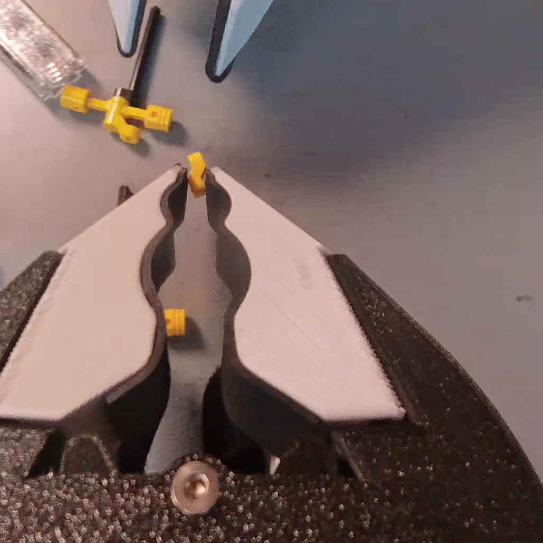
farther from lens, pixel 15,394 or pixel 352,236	pixel 352,236
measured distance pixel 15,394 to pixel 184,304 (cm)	10
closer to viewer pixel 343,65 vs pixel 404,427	pixel 404,427
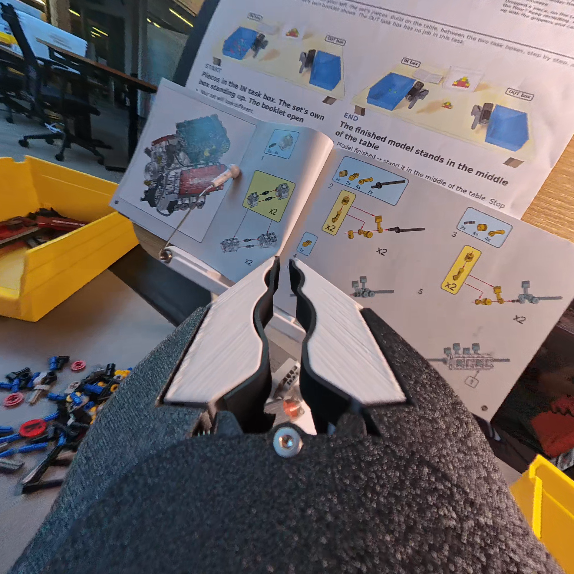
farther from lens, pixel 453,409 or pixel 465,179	pixel 465,179
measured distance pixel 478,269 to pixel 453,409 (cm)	14
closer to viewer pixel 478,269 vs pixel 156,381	pixel 156,381
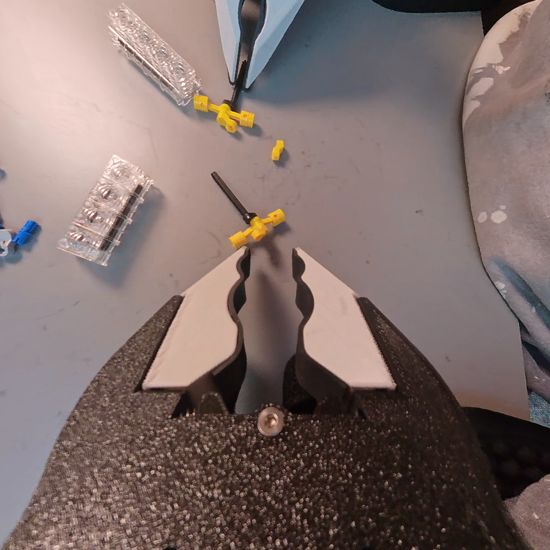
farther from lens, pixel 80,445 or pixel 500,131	pixel 500,131
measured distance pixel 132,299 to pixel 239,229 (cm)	8
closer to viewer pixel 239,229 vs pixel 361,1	pixel 239,229
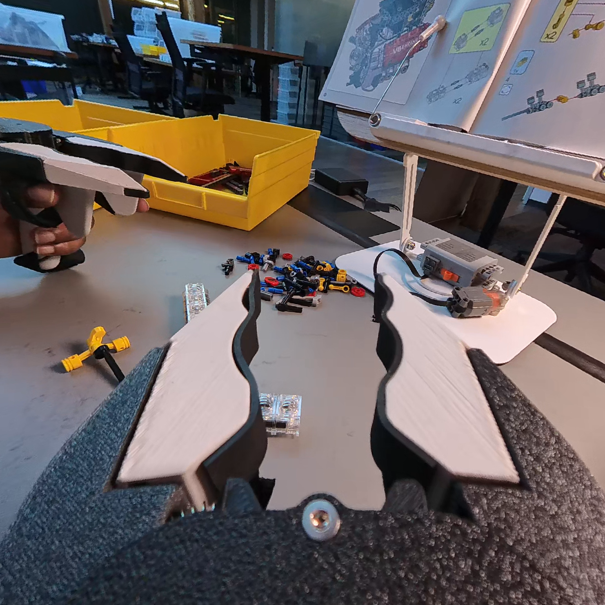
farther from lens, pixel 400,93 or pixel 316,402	pixel 400,93
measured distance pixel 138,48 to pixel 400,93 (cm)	593
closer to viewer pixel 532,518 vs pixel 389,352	pixel 532,518
